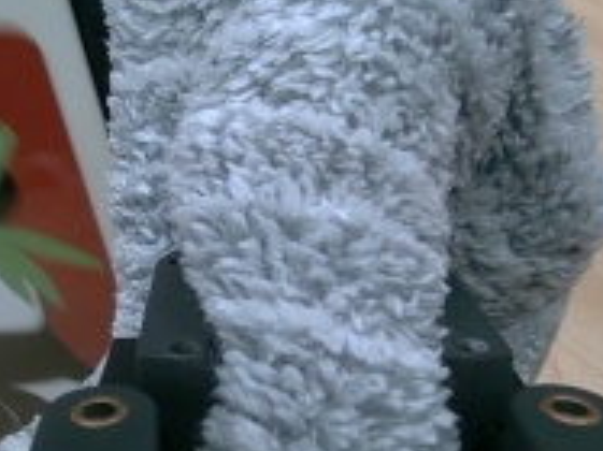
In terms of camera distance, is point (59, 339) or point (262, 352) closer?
point (262, 352)

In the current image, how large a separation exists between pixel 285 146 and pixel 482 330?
0.031 m

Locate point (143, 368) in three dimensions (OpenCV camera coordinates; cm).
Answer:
(-1.7, 1.6, 7.4)

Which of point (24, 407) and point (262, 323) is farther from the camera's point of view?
point (24, 407)

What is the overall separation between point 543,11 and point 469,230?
3.1 cm

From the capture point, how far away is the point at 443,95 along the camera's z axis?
8.5 centimetres

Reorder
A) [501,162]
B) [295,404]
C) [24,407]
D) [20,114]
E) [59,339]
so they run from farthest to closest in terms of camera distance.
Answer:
[24,407] → [59,339] → [20,114] → [501,162] → [295,404]

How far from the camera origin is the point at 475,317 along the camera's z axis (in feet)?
0.279

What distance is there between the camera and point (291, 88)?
8.1 cm

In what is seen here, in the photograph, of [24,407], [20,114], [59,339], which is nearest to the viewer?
[20,114]

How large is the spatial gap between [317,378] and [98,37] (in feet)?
0.271

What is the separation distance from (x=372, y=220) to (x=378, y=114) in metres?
0.012

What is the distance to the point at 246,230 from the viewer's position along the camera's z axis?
0.079 meters

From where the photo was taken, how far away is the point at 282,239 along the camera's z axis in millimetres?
78

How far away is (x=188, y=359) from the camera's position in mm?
75

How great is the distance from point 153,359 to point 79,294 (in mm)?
112

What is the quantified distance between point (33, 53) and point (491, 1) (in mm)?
87

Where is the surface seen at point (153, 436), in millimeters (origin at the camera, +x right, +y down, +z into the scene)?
(-15, 21, 66)

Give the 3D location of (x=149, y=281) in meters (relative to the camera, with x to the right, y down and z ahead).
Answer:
(-0.021, 0.008, 0.096)

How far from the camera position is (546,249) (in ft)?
0.353

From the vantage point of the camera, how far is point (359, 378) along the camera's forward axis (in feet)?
0.247

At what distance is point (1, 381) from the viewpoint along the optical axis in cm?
21.2
